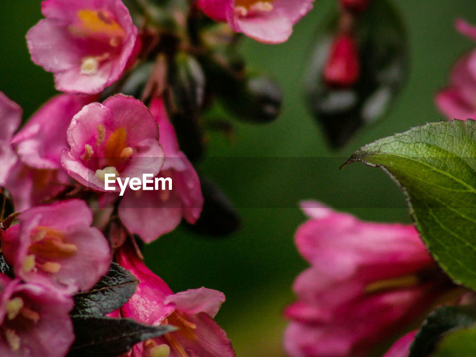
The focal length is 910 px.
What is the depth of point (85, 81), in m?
0.254
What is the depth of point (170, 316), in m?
0.252
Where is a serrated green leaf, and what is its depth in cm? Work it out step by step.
Position in the image: (107, 293)
Endpoints: (73, 314), (134, 276)
Size in pixels = √((134 - 73)² + (314 - 276)²) = 72 px
Actual size ≈ 1.8 cm
Distance = focal length × actual size / size in pixels = 910 × 1.8 / 72 = 22.8 cm
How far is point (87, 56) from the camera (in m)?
0.265
